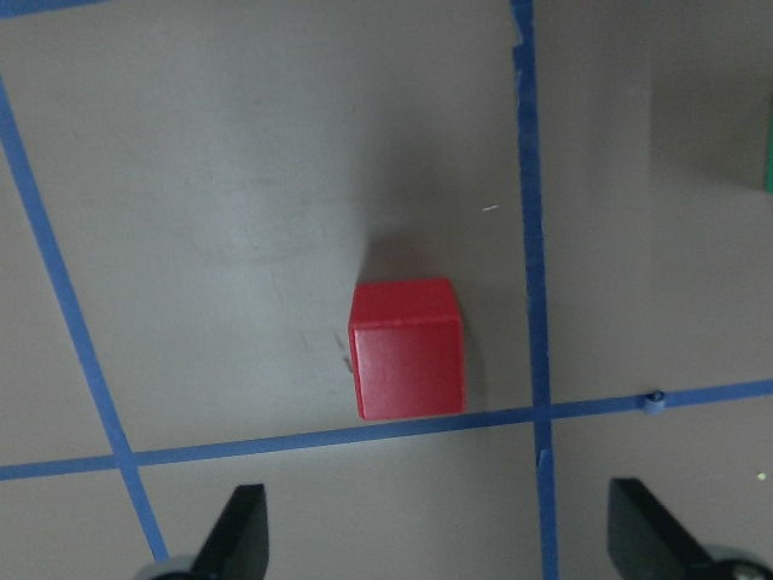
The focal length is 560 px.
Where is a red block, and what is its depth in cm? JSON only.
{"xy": [406, 344], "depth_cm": 24.7}
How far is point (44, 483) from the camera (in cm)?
33.4
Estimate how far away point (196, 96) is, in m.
0.25
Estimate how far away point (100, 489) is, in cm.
33.5
